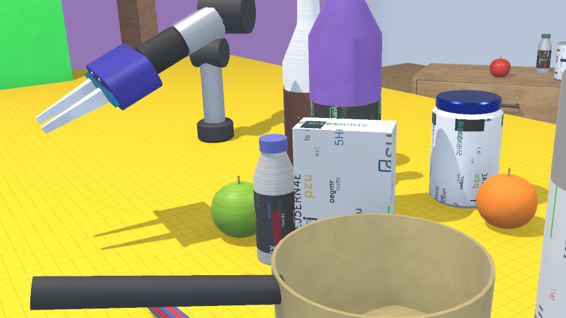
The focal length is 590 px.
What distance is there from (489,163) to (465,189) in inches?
1.76

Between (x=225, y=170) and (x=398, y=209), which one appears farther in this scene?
(x=225, y=170)

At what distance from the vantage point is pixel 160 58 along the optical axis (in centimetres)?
69.1

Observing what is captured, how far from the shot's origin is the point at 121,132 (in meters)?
1.200

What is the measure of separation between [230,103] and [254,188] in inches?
32.00

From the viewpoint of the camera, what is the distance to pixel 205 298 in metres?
0.410

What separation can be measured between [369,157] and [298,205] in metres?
0.091

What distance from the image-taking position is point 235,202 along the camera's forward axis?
26.75 inches

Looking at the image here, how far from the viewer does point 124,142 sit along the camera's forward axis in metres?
1.133

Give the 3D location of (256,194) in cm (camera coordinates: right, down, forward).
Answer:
(-2.9, 3.8, 62.9)

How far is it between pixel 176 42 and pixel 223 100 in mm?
413

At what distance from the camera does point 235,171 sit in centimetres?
94.5

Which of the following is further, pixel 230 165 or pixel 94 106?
pixel 230 165

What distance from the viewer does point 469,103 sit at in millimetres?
729

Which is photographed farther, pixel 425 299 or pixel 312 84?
pixel 312 84

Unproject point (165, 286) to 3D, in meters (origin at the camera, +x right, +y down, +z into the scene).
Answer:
(-0.080, 0.088, 0.402)

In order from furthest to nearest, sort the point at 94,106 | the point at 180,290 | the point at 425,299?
the point at 94,106 → the point at 425,299 → the point at 180,290

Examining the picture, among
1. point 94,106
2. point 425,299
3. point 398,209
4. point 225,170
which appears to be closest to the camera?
point 425,299

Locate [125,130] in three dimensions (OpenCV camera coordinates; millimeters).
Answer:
(-326, -58, 1214)

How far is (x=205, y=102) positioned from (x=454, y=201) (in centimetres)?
52.1

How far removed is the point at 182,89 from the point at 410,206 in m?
0.964

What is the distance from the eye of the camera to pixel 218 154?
3.406ft

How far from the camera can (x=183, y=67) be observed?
196.5 cm
